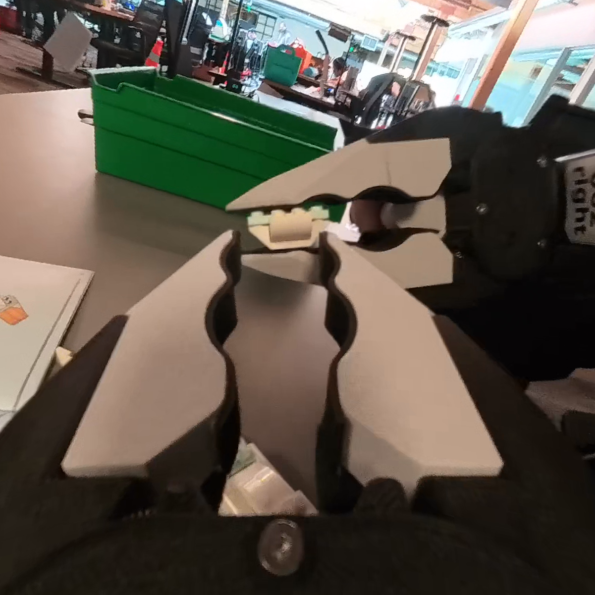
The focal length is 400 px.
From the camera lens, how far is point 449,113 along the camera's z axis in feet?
0.575

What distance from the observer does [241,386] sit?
241 millimetres

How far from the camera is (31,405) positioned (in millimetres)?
72

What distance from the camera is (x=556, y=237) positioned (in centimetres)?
20.0

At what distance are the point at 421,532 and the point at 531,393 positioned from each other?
73.7 cm

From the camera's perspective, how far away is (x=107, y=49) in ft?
12.541

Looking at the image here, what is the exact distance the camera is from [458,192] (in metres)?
0.189

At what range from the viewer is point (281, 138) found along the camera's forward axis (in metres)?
0.401

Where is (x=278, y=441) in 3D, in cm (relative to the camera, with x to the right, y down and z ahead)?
(-1.0, 7.5, 21.7)

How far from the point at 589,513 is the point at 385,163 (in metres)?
0.140

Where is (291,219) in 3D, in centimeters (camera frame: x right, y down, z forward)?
(-0.2, -3.1, 15.2)

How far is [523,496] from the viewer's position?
6.2 centimetres

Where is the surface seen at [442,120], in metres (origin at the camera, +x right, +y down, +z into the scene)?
(0.064, -0.080, 0.175)

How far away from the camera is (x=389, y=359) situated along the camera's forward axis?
8.4 cm
